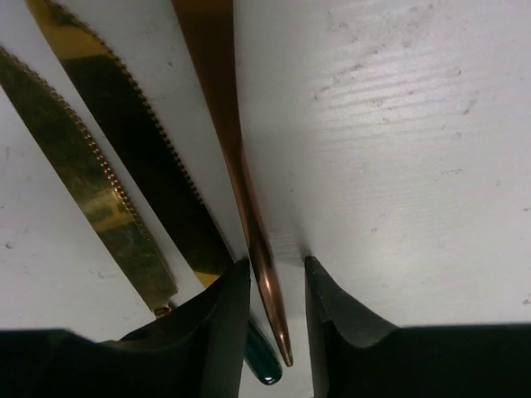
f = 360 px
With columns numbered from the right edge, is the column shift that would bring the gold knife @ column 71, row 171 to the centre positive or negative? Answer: negative
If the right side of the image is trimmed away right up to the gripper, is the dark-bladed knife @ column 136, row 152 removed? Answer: no
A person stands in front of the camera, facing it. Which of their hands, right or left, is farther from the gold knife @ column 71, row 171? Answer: left
